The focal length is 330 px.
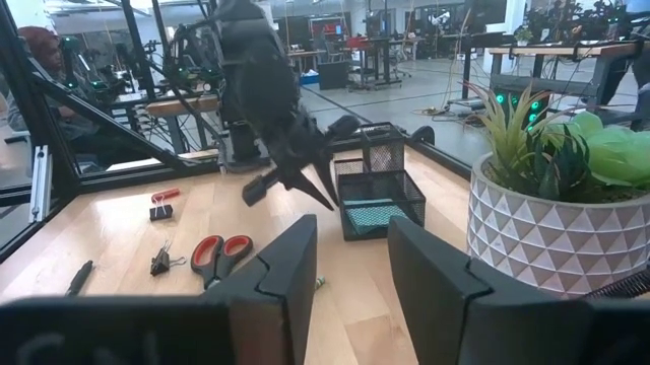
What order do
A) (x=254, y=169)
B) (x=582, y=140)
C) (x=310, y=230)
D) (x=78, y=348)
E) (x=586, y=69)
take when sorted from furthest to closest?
(x=586, y=69)
(x=254, y=169)
(x=582, y=140)
(x=310, y=230)
(x=78, y=348)

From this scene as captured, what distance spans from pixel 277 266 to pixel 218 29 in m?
0.383

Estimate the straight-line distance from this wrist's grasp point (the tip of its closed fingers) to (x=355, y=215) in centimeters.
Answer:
30.9

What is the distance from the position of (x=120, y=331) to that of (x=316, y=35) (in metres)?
4.674

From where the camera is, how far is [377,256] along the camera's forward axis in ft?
1.271

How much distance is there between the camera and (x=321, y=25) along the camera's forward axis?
424.9 centimetres

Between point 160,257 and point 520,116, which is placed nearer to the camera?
point 520,116

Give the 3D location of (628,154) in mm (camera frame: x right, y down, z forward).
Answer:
(201, -17, 215)

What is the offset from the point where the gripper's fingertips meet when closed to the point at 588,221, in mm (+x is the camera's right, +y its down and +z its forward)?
(165, 8, 106)

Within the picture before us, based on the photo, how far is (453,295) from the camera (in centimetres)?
6.3

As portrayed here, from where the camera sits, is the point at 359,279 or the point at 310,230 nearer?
the point at 310,230

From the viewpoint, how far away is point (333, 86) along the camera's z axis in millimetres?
4468

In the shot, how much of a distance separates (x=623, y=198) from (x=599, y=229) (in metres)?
0.028

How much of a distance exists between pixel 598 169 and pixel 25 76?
0.794 meters

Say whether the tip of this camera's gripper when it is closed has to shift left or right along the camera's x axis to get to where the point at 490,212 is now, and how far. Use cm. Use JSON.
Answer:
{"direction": "right", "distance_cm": 12.3}

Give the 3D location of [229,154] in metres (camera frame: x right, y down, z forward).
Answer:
(-0.208, -0.058, 0.721)

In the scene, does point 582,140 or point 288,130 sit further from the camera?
point 288,130

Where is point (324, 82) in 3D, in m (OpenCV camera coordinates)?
(0.006, -1.337, 4.456)

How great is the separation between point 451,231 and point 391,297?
0.145 metres

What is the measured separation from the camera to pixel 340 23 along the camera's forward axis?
4.260 metres

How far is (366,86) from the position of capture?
15.188 feet

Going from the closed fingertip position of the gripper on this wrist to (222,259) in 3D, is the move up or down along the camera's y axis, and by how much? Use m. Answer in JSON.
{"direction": "down", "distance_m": 0.076}

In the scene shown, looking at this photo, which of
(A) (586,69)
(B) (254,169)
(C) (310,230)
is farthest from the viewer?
(A) (586,69)

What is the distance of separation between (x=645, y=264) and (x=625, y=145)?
88 millimetres

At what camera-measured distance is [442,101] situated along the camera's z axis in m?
4.091

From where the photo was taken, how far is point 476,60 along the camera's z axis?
3.883 metres

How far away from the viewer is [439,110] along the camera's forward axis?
402.9cm
